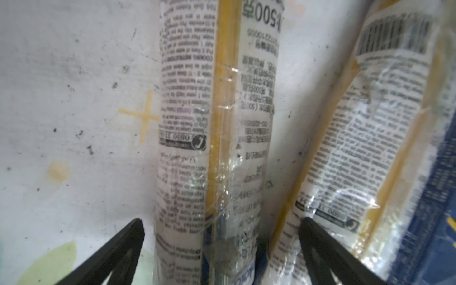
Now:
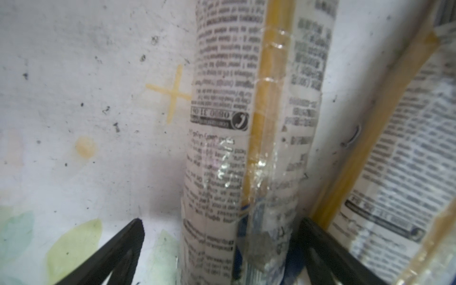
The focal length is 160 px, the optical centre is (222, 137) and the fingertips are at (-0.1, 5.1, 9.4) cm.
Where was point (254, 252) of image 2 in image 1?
[220, 258]
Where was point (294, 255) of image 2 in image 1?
[262, 258]
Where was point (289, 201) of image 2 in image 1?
[249, 208]
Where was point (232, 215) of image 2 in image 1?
[197, 226]
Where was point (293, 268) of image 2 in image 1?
[261, 270]
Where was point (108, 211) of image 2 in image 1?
[83, 232]
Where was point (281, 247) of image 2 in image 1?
[246, 252]
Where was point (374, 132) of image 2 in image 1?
[317, 142]
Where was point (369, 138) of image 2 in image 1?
[314, 148]
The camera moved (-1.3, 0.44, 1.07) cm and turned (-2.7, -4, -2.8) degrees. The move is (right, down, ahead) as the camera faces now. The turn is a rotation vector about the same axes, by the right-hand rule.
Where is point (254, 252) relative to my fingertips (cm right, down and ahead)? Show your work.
Match in image 1: (220, 258)
Lens distortion: small
Without the rotation = (220, 258) rotated by (2.7, 4, 2.8) degrees = (226, 247)
Disparity in x = 226 - 254 = -28 px
Pixels from centre = 226 - 222 = 4 px
Depth = (focal length * move right - pixels from centre * move ahead) / disparity = (160 * (-1.3) - 4 * 1.07) / (-28) = (-208 - 4.28) / (-28) = -212.28 / (-28) = 7.6 cm
Right of the camera ~ 1.6 cm
Down from the camera ~ 5.1 cm
From the fingertips = (right, down, depth) - fingertips = (1.6, 5.1, 7.6) - (-0.1, 5.1, 9.4) = (1.7, 0.0, -1.8) cm
Between the fingers? yes
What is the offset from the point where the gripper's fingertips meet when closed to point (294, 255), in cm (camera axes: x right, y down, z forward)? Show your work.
Match in image 1: (262, 258)
Lens distortion: small
Without the rotation = (262, 258) rotated by (2.7, 4, 2.8) degrees = (267, 251)
Disparity in x = 267 - 294 = -27 px
Pixels from centre = 267 - 222 = 45 px
Depth = (focal length * move right - pixels from centre * move ahead) / disparity = (160 * (-1.3) - 45 * 1.07) / (-27) = (-208 - 48.15) / (-27) = -256.15 / (-27) = 9.5 cm
Right of the camera ~ 4.3 cm
Down from the camera ~ 6.6 cm
From the fingertips = (right, down, depth) - fingertips = (4.3, 6.6, 9.5) - (-0.1, 5.1, 9.4) = (4.4, 1.5, 0.1) cm
Between the fingers? maybe
